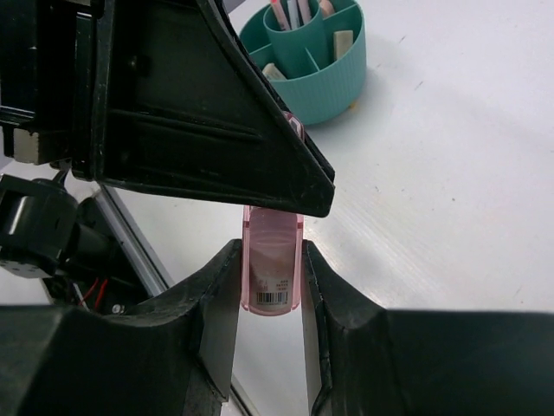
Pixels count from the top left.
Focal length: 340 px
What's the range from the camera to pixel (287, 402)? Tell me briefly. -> 30.3 cm.
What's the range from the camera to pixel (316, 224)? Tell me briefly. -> 37.4 cm.
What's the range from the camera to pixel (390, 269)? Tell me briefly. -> 33.0 cm.
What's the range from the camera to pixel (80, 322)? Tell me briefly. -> 3.6 cm.
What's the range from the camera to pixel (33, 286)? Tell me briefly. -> 44.4 cm.
